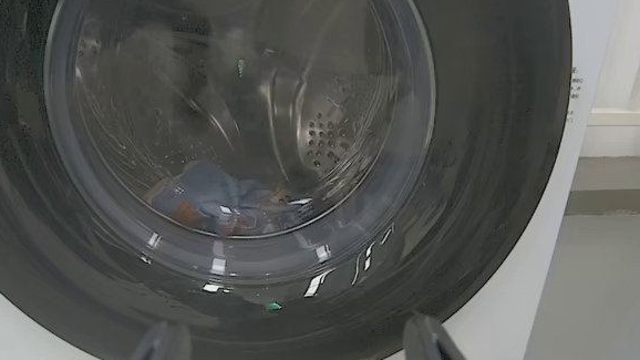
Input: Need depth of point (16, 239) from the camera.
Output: 15.3 inches
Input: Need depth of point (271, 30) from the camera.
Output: 16.4 inches
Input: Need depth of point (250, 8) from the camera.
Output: 16.1 inches
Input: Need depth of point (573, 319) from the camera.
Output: 36.7 inches
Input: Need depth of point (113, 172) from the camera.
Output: 17.1 inches
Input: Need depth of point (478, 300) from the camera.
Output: 20.0 inches
